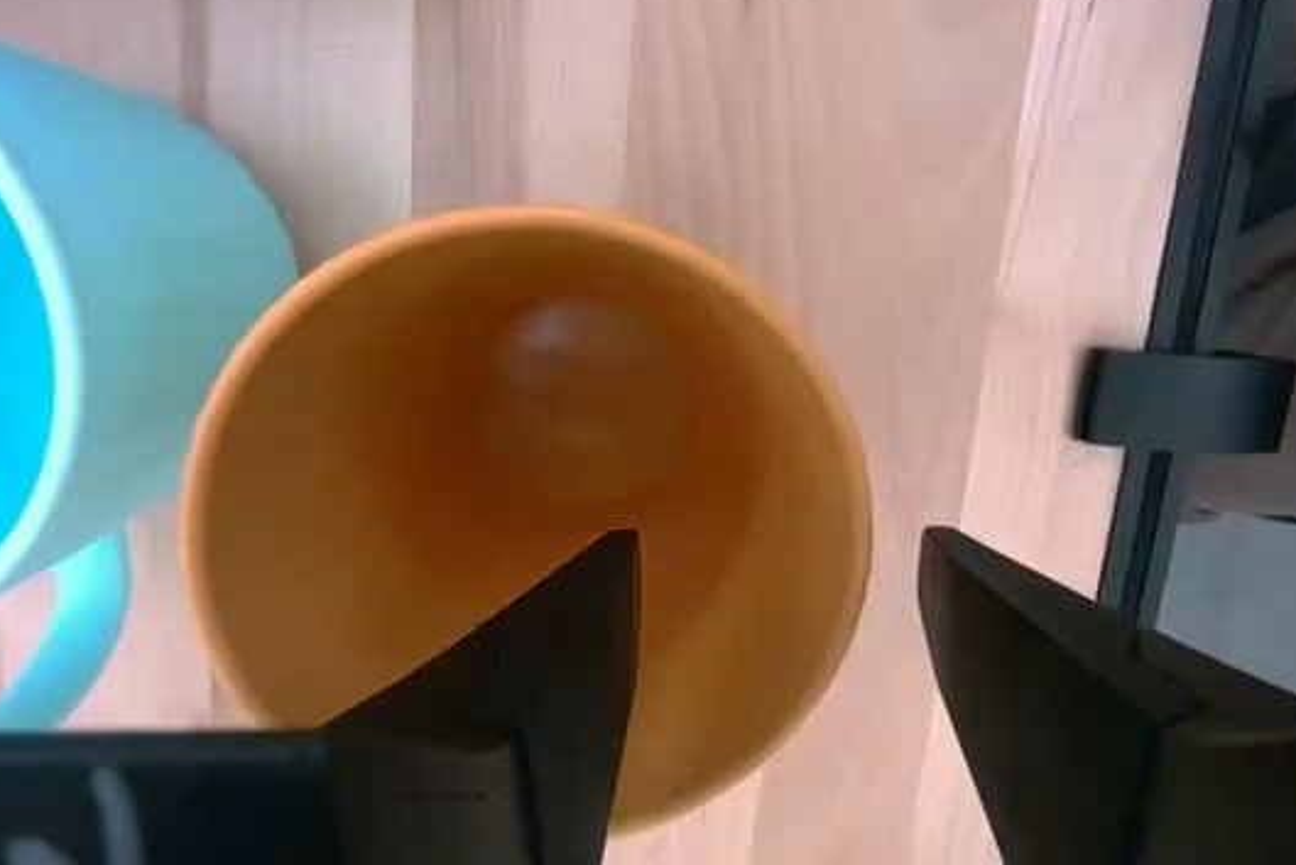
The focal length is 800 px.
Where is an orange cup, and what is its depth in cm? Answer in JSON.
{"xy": [523, 474], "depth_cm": 18.0}
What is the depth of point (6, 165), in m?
0.090
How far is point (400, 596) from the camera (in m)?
0.125
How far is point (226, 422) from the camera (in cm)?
8.6
